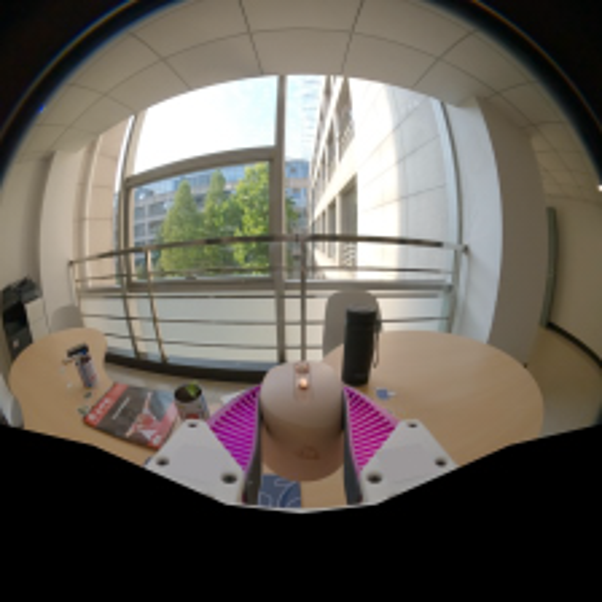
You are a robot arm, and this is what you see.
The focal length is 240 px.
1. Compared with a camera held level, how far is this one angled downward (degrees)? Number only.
16
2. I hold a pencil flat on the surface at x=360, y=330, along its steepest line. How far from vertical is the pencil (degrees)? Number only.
1
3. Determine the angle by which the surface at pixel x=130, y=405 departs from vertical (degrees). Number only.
89
